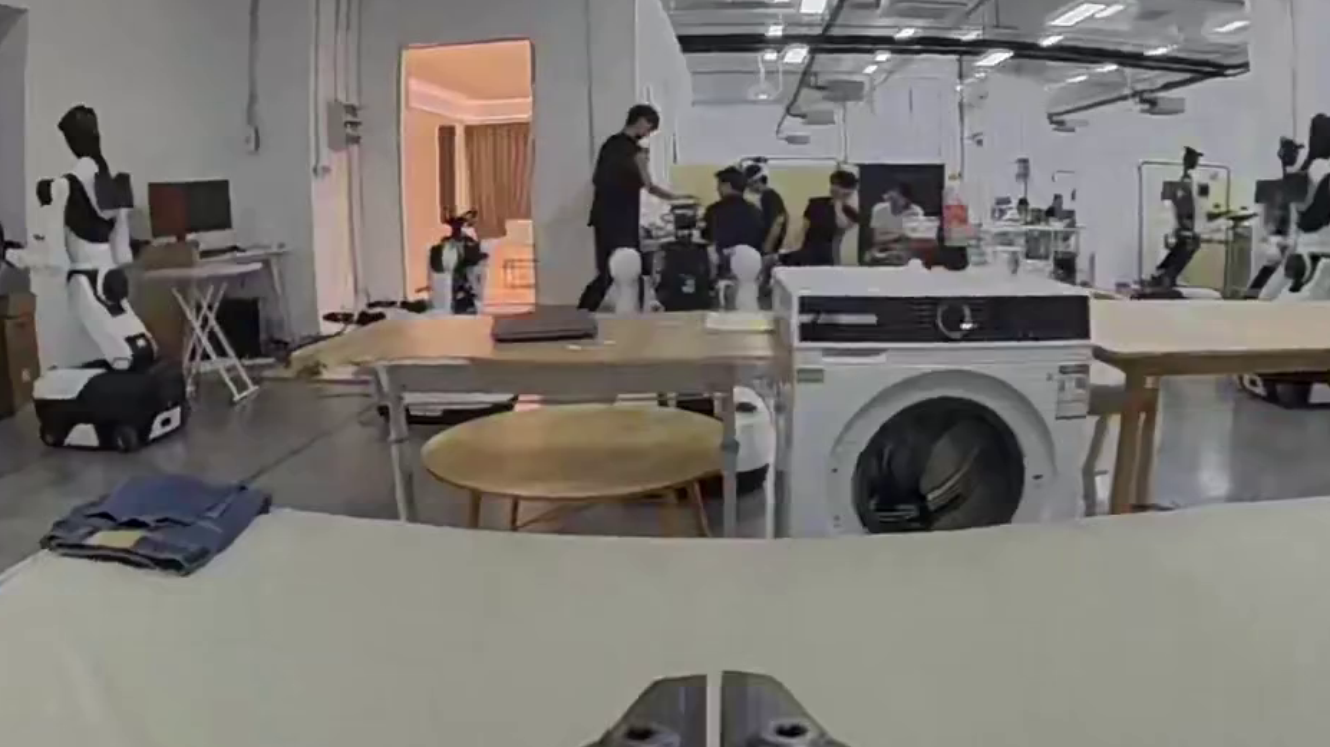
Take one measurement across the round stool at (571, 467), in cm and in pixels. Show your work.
Physical span ≈ 67.7 cm
Opposite edges: (422, 466), (719, 468)
Span in the image = √((719 − 422)² + (468 − 466)²) = 297 px
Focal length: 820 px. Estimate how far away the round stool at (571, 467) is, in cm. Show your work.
Depth = focal length × physical span ÷ span in the image = 820 × 67.7 ÷ 297 = 186.9 cm
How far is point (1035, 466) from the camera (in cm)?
148.3
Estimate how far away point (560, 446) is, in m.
1.934
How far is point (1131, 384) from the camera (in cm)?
150.6
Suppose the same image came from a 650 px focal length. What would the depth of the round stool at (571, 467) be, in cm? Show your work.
Depth = focal length × physical span ÷ span in the image = 650 × 67.7 ÷ 297 = 148.2 cm
